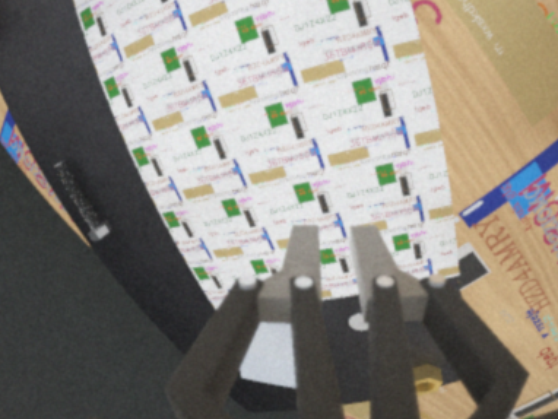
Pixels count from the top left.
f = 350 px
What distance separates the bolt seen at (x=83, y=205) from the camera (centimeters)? 26.9cm
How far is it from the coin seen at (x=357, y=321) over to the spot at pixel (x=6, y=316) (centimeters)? 51.3cm
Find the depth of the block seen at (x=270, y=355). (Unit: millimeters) 264mm
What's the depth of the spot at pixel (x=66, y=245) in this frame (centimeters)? 57.3cm
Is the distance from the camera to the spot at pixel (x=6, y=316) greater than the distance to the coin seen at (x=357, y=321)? Yes
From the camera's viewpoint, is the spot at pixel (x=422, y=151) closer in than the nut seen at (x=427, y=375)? Yes
